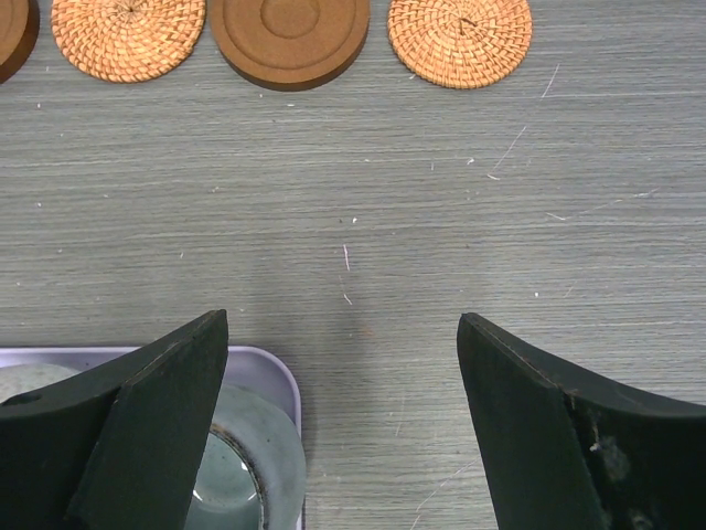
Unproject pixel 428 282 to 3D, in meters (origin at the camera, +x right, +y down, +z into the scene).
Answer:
(0.051, 0.008, 0.273)

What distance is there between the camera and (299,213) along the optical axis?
0.281 metres

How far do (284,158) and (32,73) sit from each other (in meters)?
0.187

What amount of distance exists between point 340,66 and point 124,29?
152 mm

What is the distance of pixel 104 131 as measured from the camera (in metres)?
0.290

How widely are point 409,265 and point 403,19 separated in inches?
6.70

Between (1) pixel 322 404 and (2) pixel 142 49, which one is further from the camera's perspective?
(2) pixel 142 49

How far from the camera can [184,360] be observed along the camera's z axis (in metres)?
0.111

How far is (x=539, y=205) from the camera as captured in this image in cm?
28.0

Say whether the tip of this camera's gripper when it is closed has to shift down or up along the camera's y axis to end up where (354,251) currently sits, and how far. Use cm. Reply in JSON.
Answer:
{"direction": "up", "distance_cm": 3.0}

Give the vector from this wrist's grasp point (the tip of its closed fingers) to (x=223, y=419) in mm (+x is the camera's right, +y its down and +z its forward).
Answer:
(-50, 45, 33)

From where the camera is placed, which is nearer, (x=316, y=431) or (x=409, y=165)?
(x=316, y=431)

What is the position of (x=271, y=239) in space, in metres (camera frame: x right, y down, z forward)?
(-0.048, -0.020, 0.278)

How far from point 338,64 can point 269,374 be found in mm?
205

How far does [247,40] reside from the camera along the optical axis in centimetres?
28.9

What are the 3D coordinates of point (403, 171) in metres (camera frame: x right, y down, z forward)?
(0.037, -0.064, 0.284)

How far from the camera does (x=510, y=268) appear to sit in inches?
10.80

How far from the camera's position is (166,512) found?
100 mm

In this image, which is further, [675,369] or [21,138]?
[21,138]

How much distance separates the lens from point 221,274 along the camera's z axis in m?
0.275

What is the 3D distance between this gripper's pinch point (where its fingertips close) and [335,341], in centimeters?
12.2

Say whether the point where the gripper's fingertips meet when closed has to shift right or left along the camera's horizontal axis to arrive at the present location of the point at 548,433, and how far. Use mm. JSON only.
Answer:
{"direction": "right", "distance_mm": 41}

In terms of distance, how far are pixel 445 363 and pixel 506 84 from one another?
0.630 ft

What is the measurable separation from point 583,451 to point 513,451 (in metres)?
0.032

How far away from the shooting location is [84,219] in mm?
281
